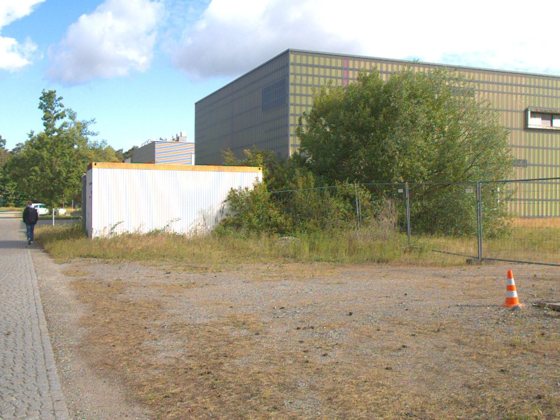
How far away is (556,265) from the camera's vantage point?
1534 centimetres

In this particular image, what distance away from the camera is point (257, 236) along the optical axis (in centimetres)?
2245

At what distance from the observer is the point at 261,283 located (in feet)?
41.6

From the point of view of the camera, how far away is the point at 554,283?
12.0 metres

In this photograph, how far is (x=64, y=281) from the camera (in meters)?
12.9

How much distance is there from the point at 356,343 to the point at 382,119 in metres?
18.8

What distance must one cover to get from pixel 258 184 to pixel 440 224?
6.77m

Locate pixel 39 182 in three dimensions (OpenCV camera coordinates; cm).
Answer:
(-2622, -281, 7141)

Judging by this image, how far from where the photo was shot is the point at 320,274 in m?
14.2

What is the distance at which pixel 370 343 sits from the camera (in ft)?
23.7

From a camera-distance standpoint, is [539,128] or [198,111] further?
[198,111]

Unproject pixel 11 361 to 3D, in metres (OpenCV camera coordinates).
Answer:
(-2.59, 1.40, 6.32)

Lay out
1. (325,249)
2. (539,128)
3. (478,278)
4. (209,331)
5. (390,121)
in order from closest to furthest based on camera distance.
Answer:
1. (209,331)
2. (478,278)
3. (325,249)
4. (390,121)
5. (539,128)

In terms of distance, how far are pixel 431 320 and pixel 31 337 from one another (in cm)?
498

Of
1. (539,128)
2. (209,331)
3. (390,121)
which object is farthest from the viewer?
(539,128)

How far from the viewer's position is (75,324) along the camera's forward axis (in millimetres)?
8311

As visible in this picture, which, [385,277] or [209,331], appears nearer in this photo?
[209,331]

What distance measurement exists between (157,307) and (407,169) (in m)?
20.2

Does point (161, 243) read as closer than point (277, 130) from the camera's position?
Yes

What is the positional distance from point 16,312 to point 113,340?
2.56 metres

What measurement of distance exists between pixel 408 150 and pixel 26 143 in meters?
58.3

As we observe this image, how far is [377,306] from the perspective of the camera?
31.9 feet

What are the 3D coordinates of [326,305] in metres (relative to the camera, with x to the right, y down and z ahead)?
(0.69, 1.35, 9.74)
